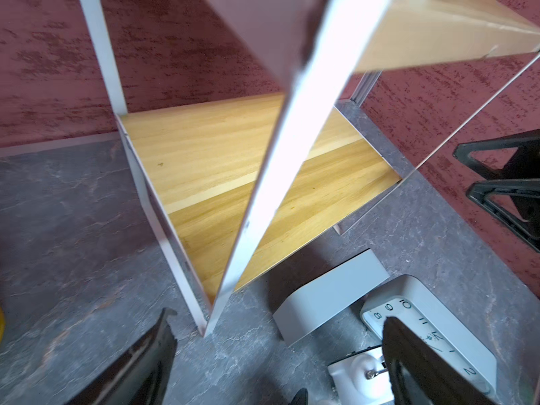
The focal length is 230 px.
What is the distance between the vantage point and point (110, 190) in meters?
0.36

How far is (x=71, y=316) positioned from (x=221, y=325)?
170 mm

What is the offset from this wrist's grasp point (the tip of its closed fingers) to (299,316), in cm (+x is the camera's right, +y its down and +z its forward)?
(2.9, 6.7, 15.2)

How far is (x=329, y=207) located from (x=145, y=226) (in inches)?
10.52

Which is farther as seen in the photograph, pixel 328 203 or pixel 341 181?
pixel 341 181

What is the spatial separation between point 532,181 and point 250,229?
256 millimetres

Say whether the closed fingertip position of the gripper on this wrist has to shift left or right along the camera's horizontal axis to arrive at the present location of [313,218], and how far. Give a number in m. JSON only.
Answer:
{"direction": "right", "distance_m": 0.041}

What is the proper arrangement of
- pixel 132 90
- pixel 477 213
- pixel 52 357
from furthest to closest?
1. pixel 477 213
2. pixel 132 90
3. pixel 52 357

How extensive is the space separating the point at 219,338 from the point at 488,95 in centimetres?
75.5

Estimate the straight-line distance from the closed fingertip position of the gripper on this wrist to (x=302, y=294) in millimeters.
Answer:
166

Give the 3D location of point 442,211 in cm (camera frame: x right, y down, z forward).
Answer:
(44.7, 2.2, 57.3)

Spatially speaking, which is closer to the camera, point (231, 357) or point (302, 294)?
point (302, 294)

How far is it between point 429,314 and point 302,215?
0.21m

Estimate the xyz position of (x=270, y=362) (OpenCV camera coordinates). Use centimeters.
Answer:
(0.1, 19.5, 29.7)

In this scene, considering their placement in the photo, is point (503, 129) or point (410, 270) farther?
point (503, 129)

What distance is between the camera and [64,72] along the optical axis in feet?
1.09

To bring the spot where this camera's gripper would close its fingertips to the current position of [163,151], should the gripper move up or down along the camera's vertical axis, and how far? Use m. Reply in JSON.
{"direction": "up", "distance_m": 0.096}

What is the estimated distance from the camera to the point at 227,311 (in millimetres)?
314

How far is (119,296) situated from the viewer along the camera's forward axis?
289 mm

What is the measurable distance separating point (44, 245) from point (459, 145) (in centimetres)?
51.6

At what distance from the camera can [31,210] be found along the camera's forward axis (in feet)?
1.02

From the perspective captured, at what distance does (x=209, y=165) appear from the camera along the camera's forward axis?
8.98 inches

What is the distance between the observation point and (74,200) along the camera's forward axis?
334mm

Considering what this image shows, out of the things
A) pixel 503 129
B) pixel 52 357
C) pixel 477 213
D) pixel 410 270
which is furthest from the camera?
pixel 477 213

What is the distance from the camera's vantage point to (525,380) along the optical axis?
0.39 m

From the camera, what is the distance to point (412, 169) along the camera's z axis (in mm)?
635

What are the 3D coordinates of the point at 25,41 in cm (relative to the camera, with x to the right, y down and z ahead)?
(-30.1, -18.7, 28.9)
